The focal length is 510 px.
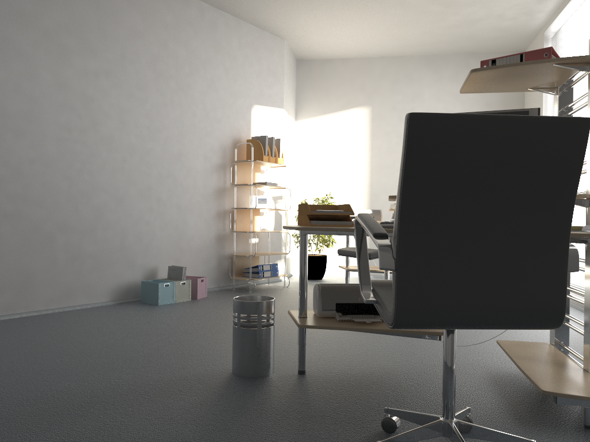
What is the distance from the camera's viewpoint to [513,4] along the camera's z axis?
5192 millimetres

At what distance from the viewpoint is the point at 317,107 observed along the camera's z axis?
23.2 ft

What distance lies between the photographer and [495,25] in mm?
5743

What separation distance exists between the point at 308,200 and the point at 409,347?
4.16 metres

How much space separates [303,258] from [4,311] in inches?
101

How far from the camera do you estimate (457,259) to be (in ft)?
4.62

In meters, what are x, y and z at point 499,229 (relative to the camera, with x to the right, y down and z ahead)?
(0.56, 0.02, 1.41)

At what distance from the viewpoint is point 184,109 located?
5076 millimetres

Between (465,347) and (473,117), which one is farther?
(465,347)

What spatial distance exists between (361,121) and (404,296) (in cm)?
580

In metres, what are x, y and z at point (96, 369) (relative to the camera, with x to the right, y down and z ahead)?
(-0.99, 0.74, 2.54)

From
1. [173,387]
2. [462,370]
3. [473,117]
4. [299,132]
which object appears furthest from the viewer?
[299,132]

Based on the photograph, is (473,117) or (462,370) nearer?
(473,117)

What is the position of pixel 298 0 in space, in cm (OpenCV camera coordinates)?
(4, -224, 518)

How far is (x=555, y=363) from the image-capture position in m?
2.28

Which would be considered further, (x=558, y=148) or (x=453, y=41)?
(x=453, y=41)

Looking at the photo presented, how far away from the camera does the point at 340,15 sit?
5.55m

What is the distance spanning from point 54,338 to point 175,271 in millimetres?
1616

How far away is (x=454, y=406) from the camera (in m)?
1.65

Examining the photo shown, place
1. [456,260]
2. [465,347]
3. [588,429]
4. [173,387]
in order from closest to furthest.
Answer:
[456,260], [588,429], [173,387], [465,347]

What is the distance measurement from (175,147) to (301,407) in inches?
137

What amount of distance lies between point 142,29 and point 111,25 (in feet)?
1.05

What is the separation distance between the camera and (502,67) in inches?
90.1
